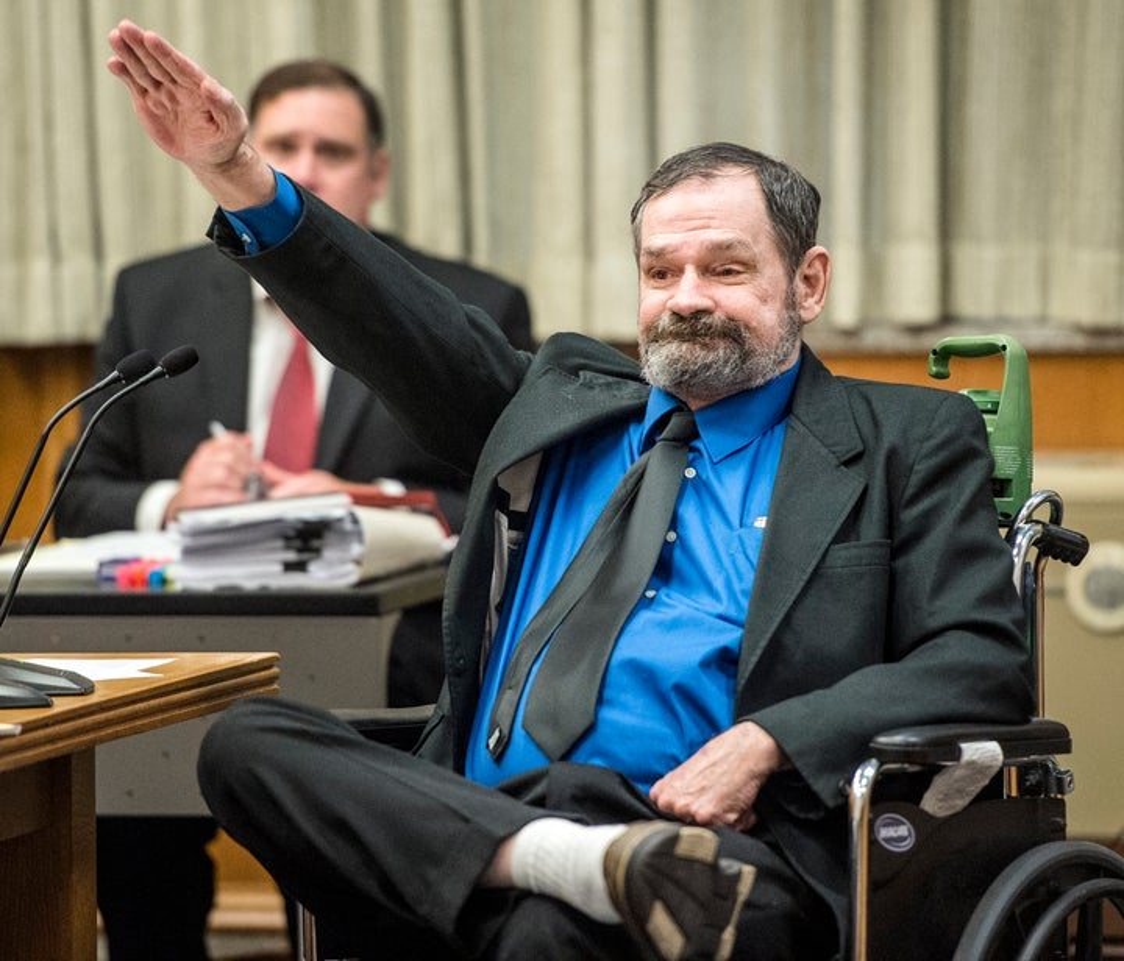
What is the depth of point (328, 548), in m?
6.366
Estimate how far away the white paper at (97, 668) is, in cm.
588.2
